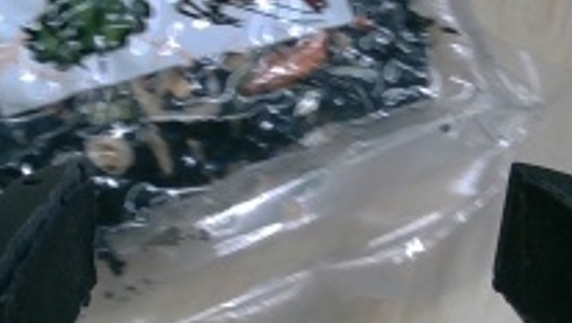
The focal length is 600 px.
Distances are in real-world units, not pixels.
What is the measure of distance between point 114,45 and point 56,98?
24 mm

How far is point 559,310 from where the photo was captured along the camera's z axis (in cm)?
8.7

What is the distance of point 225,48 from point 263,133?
30mm

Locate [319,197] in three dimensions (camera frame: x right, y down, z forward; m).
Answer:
(0.009, 0.011, 0.177)

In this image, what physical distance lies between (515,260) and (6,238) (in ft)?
0.246

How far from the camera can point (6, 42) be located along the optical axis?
0.173 meters

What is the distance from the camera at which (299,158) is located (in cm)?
18.3

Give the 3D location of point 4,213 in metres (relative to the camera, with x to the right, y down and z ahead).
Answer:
(-0.038, 0.007, 0.078)

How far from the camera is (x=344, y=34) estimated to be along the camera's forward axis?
198 mm

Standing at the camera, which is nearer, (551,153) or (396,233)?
(396,233)

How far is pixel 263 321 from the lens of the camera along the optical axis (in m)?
0.155

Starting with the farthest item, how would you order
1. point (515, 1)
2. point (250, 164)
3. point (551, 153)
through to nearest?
1. point (515, 1)
2. point (551, 153)
3. point (250, 164)

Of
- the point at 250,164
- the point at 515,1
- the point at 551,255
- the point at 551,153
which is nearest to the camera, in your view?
the point at 551,255

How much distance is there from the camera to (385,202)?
7.05 inches

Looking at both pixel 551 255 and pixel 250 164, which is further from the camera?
pixel 250 164

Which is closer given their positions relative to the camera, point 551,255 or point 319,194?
point 551,255

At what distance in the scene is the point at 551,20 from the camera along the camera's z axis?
0.758 feet

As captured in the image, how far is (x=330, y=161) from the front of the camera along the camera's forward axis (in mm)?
184

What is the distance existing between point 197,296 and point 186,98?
0.185 feet

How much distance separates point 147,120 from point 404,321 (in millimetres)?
88

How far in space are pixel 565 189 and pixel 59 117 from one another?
0.127 meters

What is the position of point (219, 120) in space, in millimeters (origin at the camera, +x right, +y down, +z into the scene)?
(-19, -12, 172)

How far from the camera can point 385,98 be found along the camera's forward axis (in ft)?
0.646
